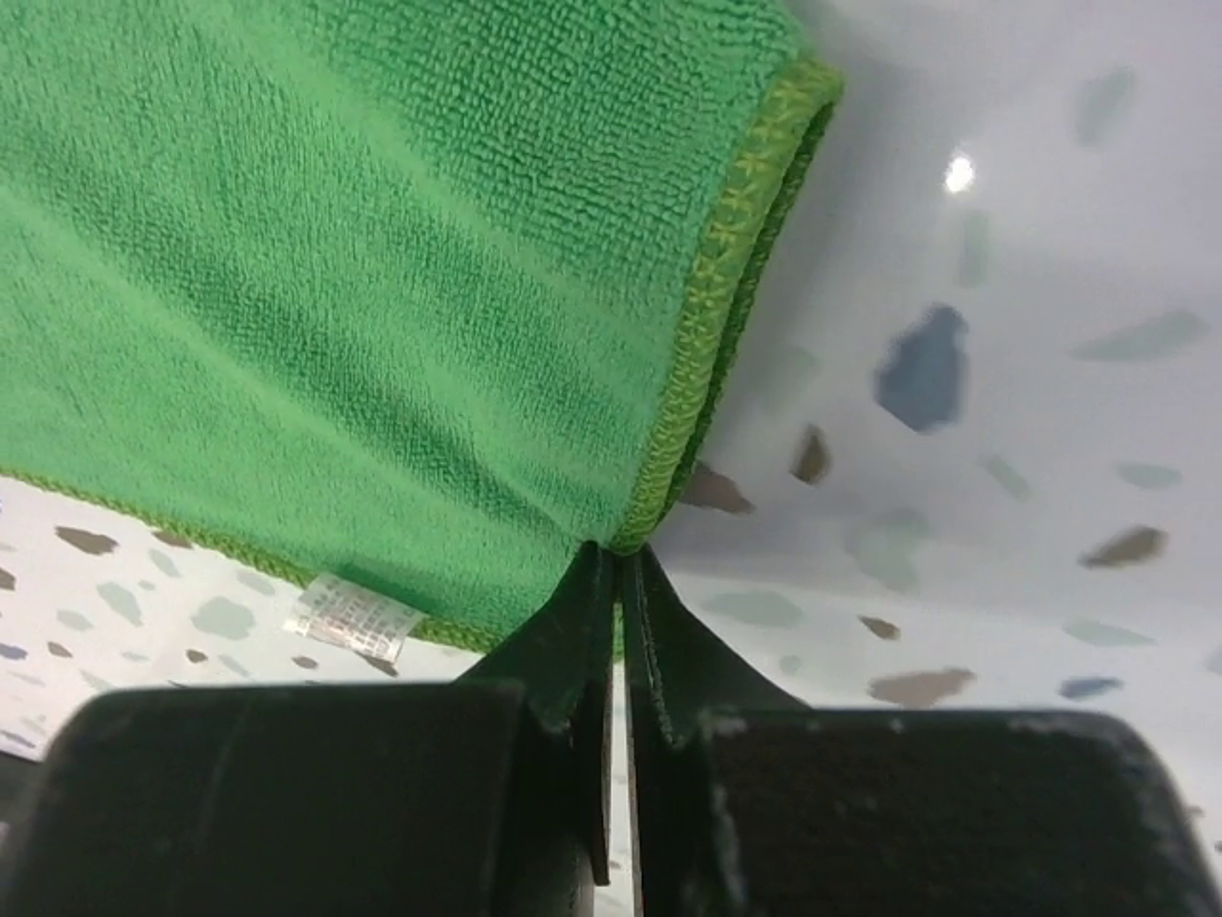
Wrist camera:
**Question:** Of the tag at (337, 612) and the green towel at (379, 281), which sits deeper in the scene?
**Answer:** the tag

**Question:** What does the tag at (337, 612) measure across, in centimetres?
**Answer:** 1.3 centimetres

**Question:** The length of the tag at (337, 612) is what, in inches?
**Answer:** 1.0 inches

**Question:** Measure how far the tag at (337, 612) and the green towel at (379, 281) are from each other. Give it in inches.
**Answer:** 3.4 inches

